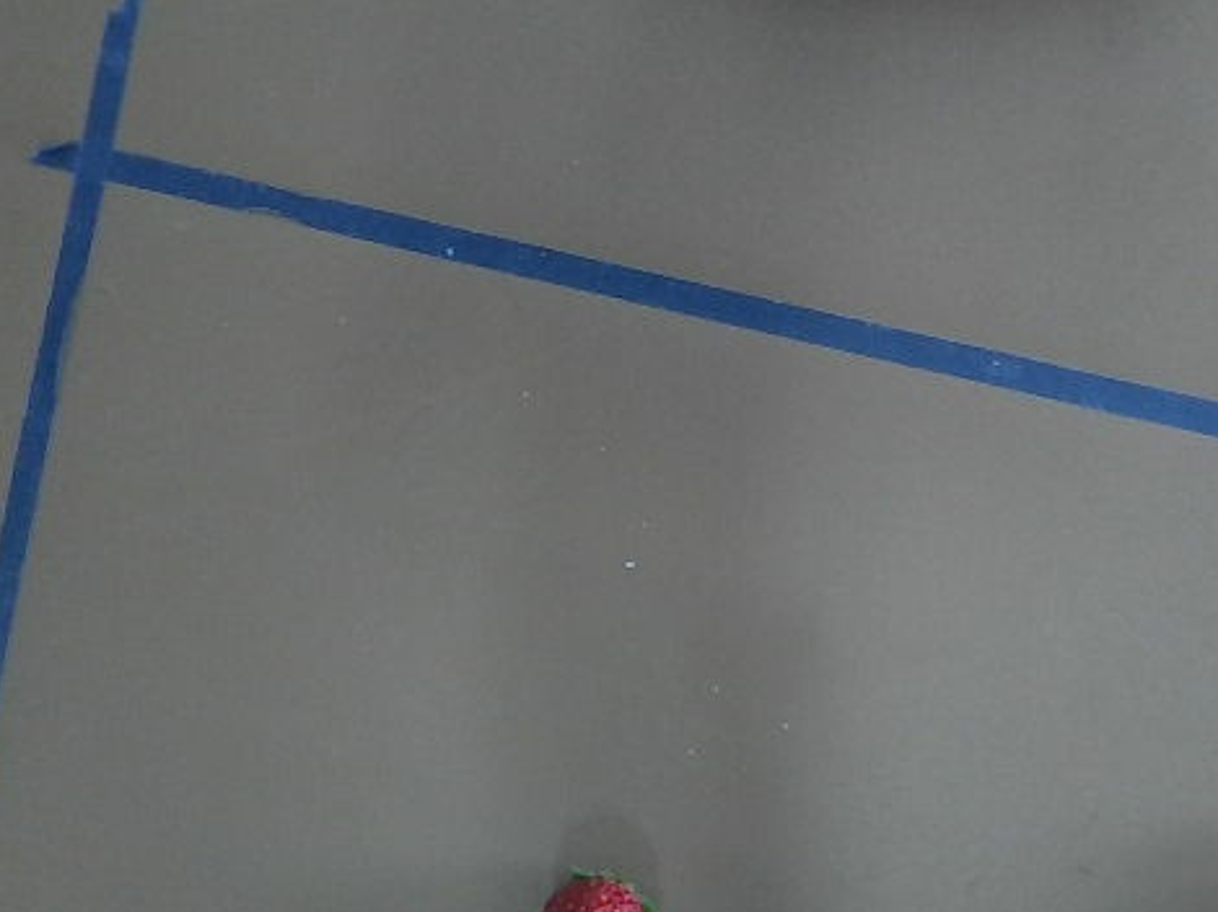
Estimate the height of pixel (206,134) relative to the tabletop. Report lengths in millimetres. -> roughly 0 millimetres
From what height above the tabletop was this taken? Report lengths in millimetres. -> roughly 349 millimetres
